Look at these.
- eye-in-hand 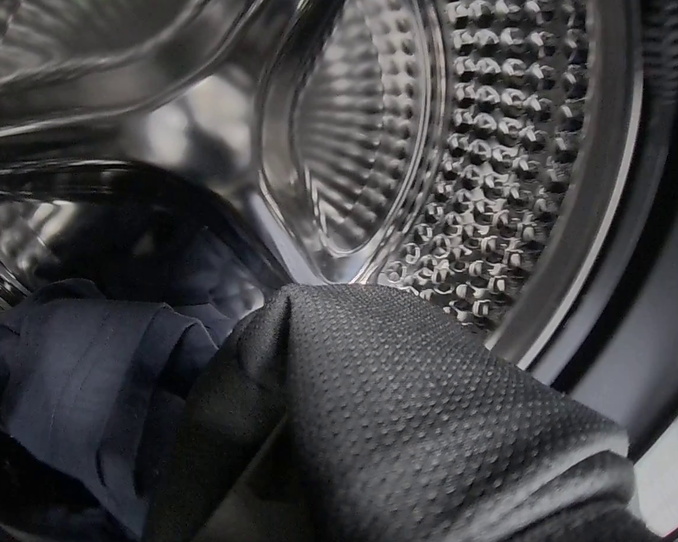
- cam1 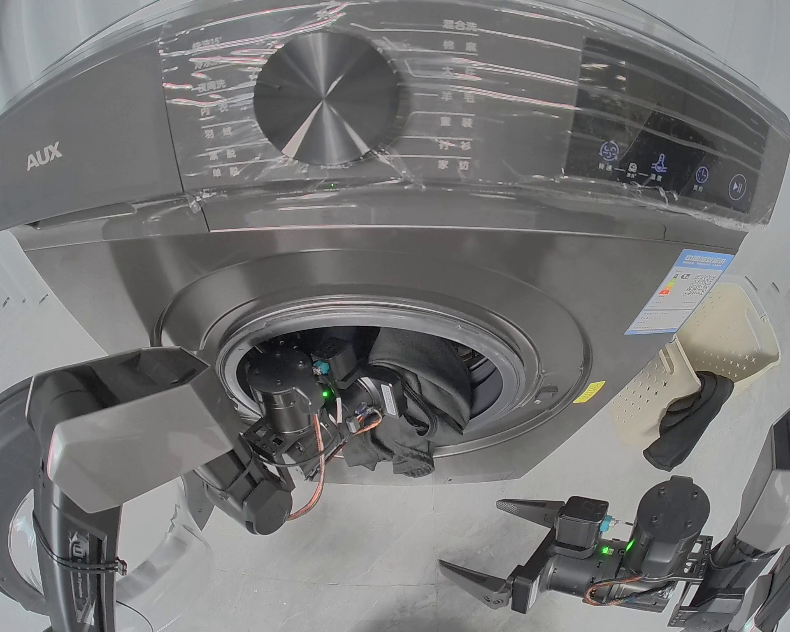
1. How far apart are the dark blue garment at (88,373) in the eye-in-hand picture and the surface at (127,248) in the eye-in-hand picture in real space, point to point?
22.1 centimeters
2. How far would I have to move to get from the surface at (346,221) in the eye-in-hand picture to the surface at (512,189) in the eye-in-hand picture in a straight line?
18.2 centimeters
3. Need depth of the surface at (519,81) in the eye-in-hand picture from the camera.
21.3 centimeters
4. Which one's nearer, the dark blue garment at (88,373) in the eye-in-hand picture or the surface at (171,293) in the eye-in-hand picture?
the dark blue garment at (88,373) in the eye-in-hand picture
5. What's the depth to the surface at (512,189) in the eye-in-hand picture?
25.5 centimeters
